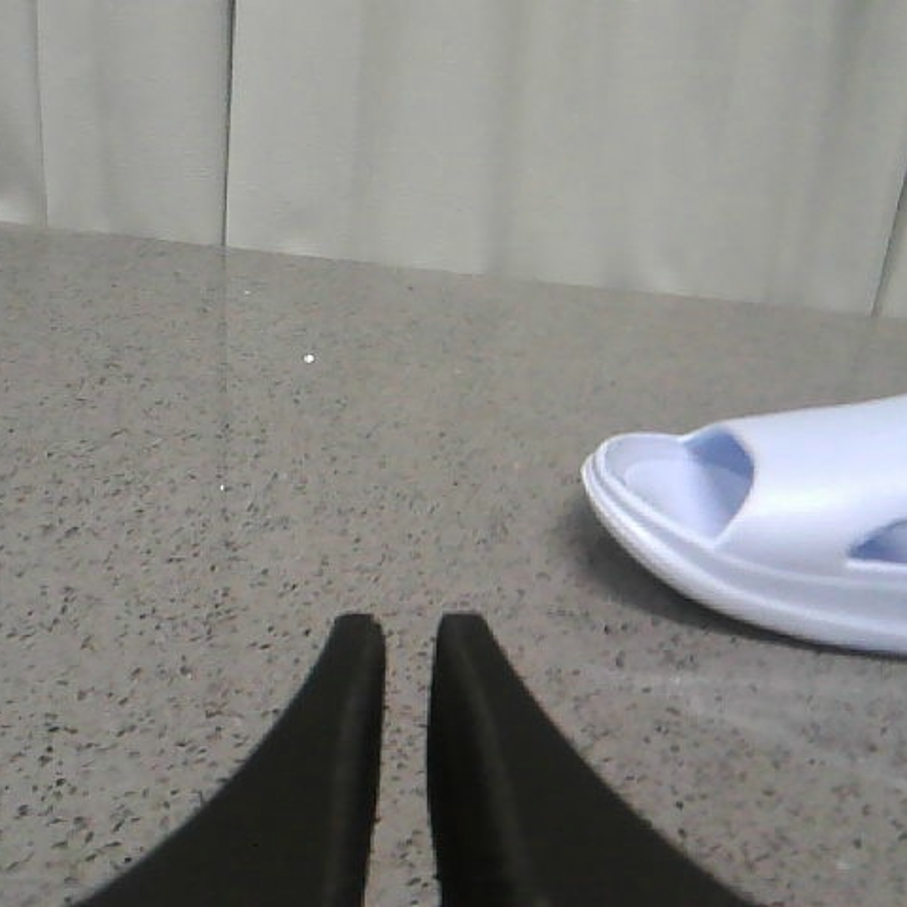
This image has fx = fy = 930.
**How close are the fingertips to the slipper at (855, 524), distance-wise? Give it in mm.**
roughly 197 millimeters

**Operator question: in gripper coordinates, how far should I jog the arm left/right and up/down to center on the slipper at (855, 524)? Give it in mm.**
right 128 millimeters, down 51 millimeters

